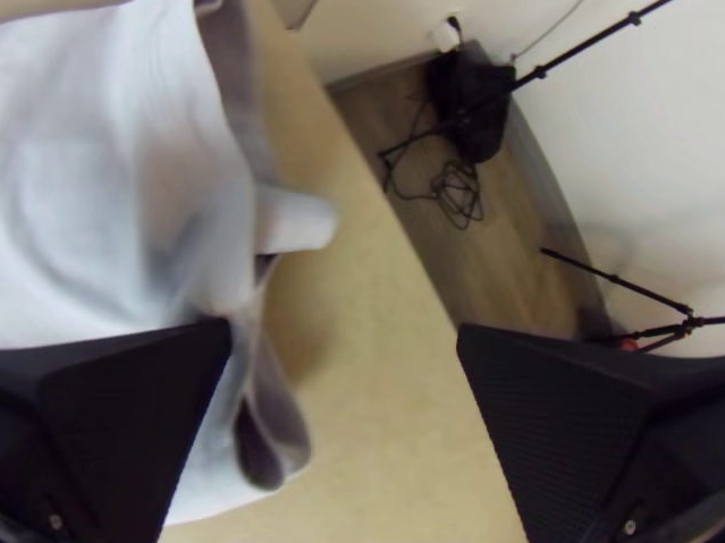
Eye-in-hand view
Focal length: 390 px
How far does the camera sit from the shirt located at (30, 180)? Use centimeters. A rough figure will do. 10
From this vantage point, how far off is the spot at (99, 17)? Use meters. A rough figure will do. 0.11
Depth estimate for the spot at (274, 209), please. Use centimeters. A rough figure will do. 11
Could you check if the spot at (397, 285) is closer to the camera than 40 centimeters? Yes.
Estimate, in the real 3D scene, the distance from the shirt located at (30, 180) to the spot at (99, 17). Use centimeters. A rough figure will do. 8
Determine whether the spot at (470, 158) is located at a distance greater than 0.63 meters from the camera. Yes.
